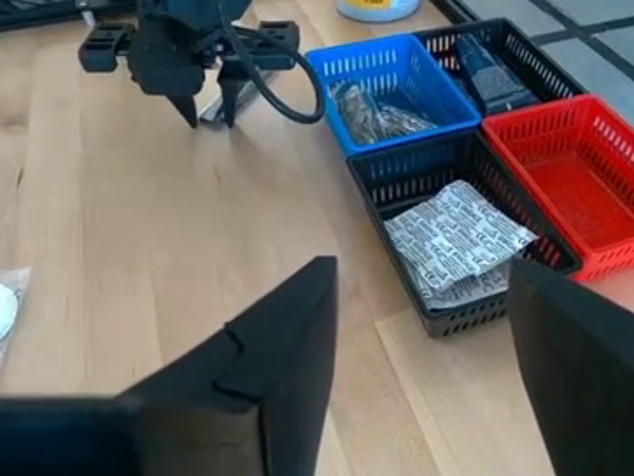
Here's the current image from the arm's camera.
(1) Answer with one object name: which is closer to the gripper's fingertips, the black bin near [452, 252] or the blue bin near [387, 105]?
Solution: black bin
(2) In the picture, would the red bin near [599, 181] be moved right or left to get to the black bin near [452, 252]?
Solution: left
(3) Is the blue bin near [387, 105] down or up from the red bin near [599, 181] as it appears in the image?
Solution: up
